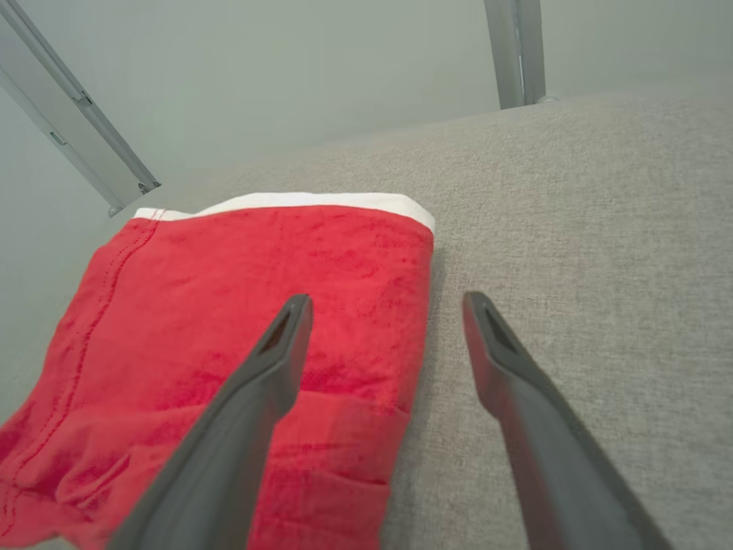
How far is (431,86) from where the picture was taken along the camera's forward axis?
0.605m

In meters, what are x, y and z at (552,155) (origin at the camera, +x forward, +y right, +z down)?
(0.235, 0.117, -0.075)

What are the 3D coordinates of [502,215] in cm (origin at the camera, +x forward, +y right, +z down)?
(21.1, 7.6, -3.3)

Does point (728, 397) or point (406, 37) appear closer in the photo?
point (728, 397)

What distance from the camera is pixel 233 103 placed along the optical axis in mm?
750

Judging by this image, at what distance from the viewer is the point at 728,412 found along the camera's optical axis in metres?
0.113

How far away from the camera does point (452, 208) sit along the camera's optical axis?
9.18 inches

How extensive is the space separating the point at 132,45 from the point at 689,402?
0.962 meters

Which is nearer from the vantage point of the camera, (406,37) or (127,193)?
(406,37)

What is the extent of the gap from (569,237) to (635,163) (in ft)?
0.225

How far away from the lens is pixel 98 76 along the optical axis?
812 millimetres

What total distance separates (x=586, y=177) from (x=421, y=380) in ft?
0.489

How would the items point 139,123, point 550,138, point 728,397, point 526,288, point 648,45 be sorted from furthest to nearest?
point 139,123, point 648,45, point 550,138, point 526,288, point 728,397

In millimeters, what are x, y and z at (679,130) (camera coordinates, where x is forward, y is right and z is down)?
(209, 182, -84)

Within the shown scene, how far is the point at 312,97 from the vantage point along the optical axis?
0.687 meters

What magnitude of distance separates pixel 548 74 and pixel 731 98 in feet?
1.255

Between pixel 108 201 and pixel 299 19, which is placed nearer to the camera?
pixel 299 19

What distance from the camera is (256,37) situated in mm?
631

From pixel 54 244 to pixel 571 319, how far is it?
1078 millimetres

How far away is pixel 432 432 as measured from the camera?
0.142 meters

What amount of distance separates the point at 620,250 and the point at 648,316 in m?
0.037

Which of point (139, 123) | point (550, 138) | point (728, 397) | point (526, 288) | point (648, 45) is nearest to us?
point (728, 397)

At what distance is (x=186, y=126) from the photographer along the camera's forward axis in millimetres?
837
